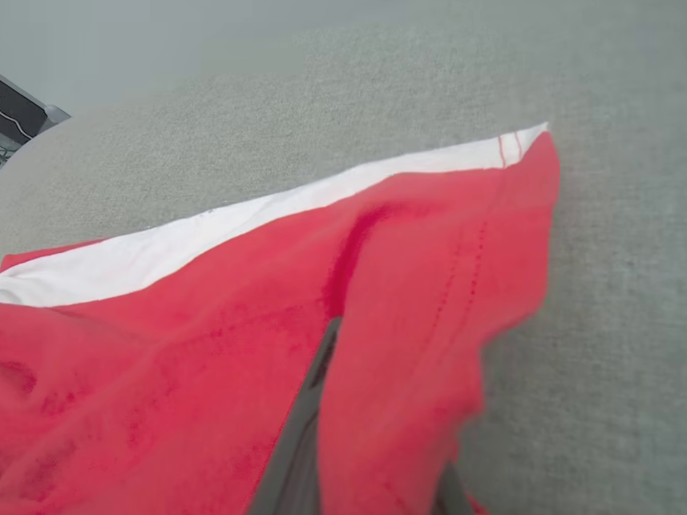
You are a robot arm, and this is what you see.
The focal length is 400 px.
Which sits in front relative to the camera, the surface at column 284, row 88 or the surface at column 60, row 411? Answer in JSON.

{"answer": "surface at column 60, row 411"}

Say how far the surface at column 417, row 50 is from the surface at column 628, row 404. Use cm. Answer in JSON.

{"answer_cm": 19.3}

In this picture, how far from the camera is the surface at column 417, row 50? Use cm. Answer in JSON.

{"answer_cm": 21.4}

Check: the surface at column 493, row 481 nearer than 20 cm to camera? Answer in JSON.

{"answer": true}

